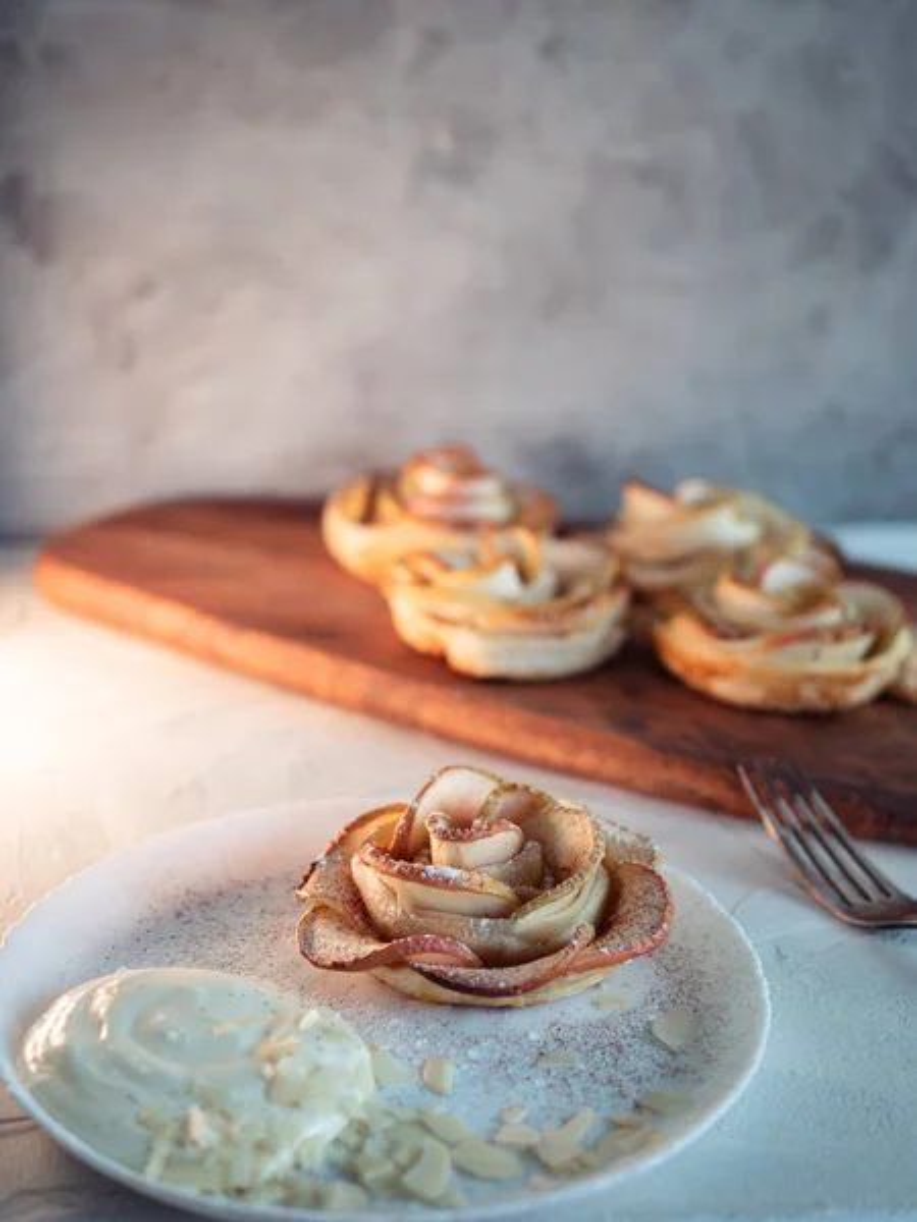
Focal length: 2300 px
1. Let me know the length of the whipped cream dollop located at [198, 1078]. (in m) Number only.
0.072
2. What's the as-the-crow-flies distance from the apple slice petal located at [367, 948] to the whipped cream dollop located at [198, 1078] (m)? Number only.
0.064
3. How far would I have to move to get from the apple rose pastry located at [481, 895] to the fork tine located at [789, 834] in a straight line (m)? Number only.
0.135
